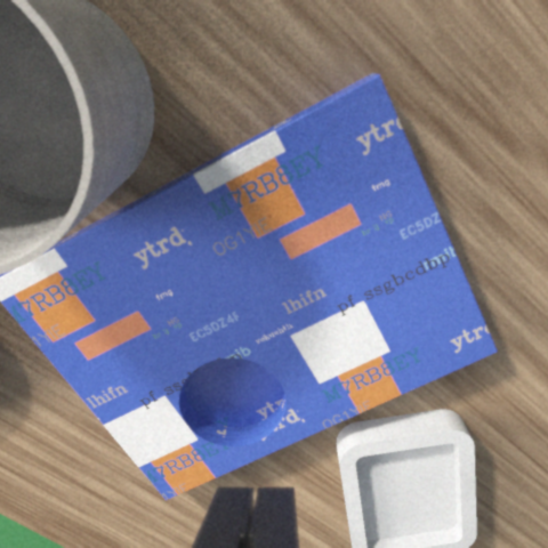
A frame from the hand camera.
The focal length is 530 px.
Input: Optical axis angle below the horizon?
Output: Approximately 68°.
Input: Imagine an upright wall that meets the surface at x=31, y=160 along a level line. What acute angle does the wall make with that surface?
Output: Approximately 90°.
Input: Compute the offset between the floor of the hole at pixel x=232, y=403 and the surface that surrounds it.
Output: Approximately 1.3 cm.
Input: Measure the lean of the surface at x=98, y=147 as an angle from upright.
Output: Approximately 0°.
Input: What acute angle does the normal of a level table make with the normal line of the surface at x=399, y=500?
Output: Approximately 0°.
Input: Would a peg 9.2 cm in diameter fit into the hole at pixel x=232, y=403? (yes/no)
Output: No.
